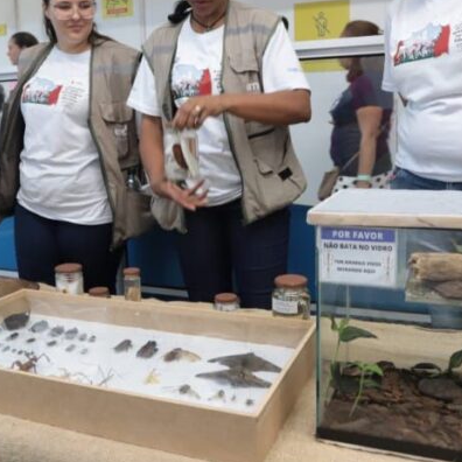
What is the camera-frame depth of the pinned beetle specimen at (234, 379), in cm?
108.7
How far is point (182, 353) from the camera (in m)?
1.203
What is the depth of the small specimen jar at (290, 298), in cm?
126.6
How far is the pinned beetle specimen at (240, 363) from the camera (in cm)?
113.9
